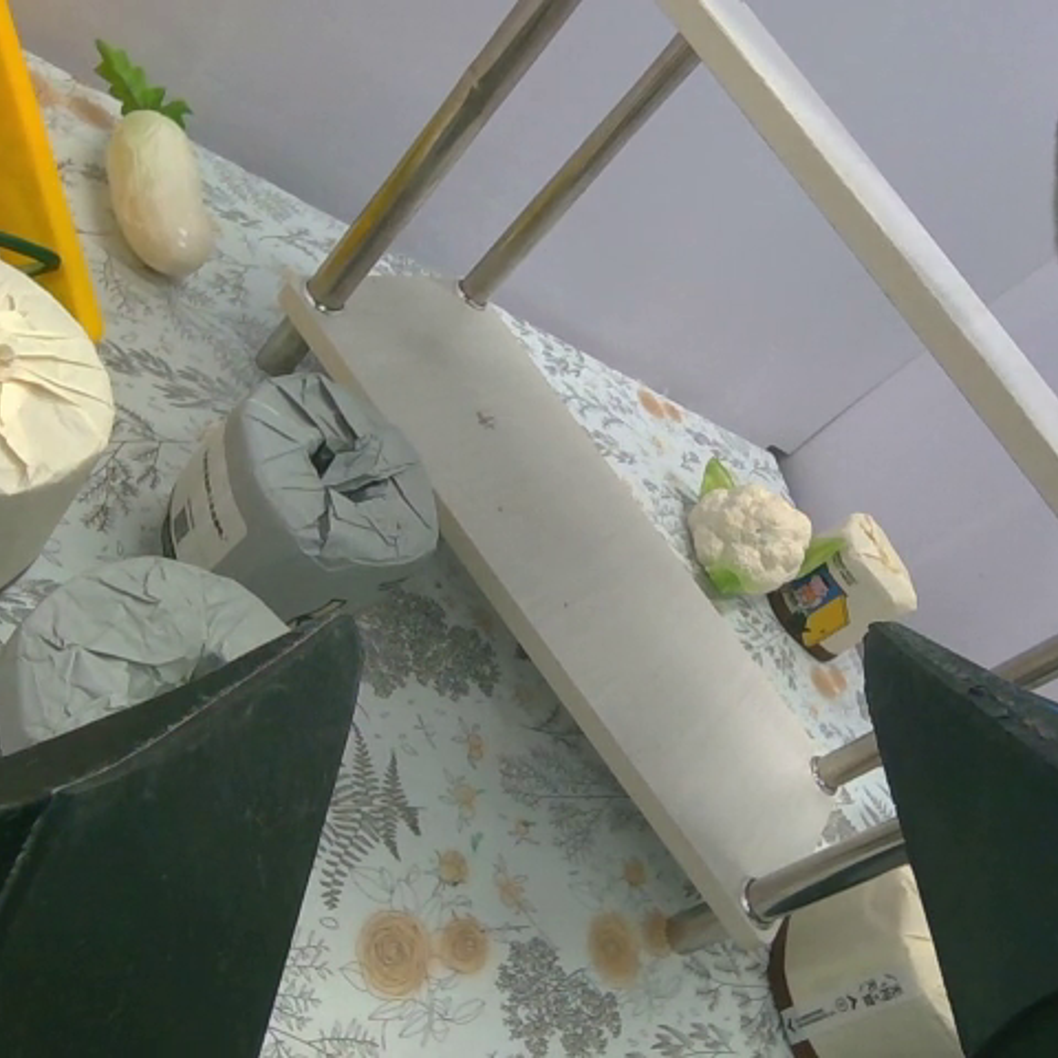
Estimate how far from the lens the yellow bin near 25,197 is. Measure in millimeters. 445
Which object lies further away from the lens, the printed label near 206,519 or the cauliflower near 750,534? cauliflower
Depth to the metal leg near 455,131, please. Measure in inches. 18.5
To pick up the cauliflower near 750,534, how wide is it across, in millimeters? 119
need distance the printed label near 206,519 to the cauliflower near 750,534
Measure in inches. 20.5
